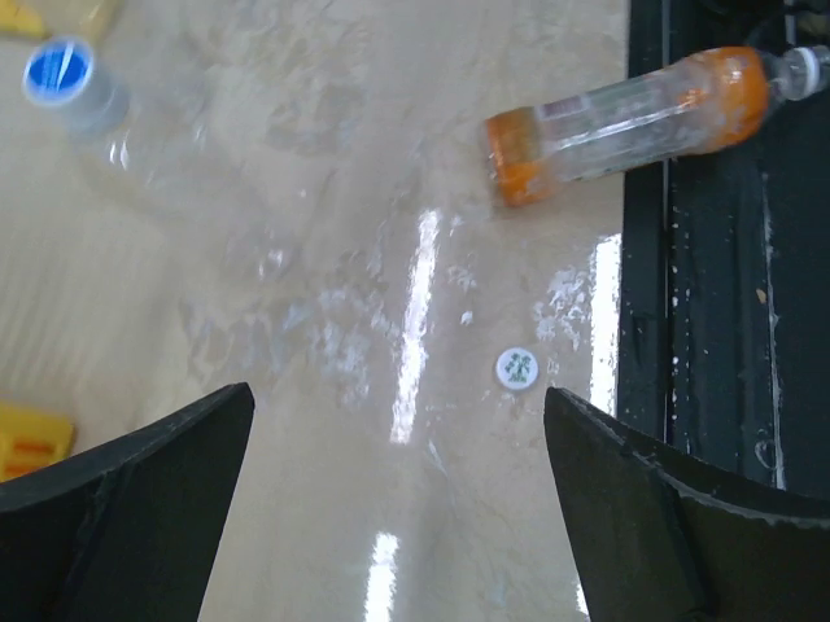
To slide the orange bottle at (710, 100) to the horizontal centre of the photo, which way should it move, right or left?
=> left
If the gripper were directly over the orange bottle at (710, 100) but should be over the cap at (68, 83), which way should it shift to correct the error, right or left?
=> left
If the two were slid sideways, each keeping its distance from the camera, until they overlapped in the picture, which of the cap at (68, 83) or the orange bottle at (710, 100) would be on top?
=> the cap
